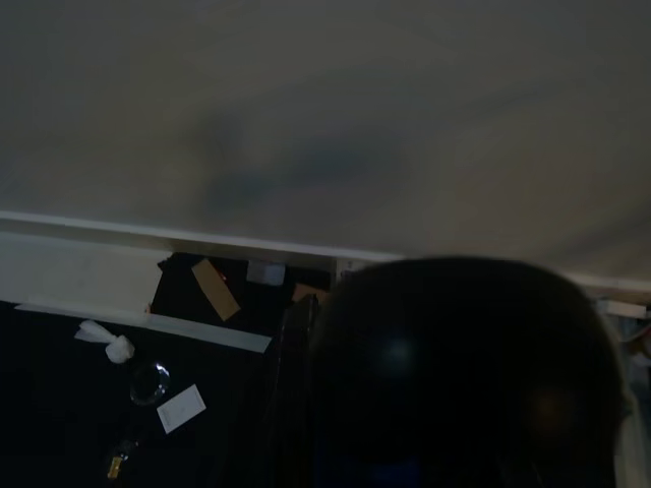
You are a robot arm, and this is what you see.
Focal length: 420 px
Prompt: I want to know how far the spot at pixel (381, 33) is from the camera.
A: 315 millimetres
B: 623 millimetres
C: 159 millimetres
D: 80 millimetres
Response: A: 315 millimetres

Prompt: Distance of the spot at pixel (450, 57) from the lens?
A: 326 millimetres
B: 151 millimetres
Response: A: 326 millimetres

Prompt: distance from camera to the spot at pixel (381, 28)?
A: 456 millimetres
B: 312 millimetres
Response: B: 312 millimetres

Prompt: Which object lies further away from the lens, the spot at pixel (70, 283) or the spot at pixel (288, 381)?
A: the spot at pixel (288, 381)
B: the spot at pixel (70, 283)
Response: B: the spot at pixel (70, 283)

